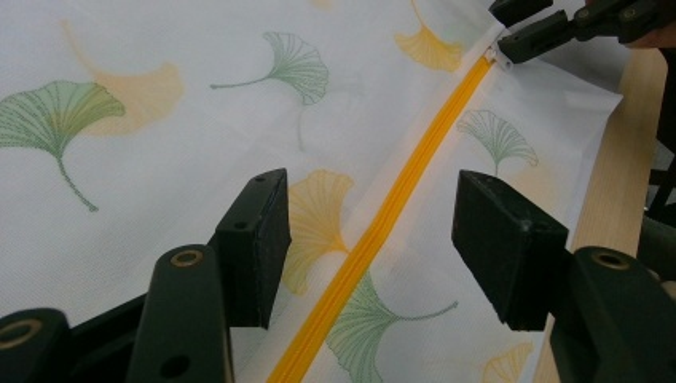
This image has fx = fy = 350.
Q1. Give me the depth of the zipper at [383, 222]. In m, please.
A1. 0.17

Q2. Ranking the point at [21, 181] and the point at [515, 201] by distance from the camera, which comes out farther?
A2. point at [21, 181]

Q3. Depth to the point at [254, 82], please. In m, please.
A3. 0.18

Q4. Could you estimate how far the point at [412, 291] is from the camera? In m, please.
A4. 0.16

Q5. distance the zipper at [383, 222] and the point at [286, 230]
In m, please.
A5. 0.07

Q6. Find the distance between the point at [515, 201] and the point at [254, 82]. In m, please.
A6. 0.14

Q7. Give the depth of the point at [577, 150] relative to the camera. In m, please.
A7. 0.23

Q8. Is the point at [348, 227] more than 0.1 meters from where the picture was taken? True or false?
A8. true

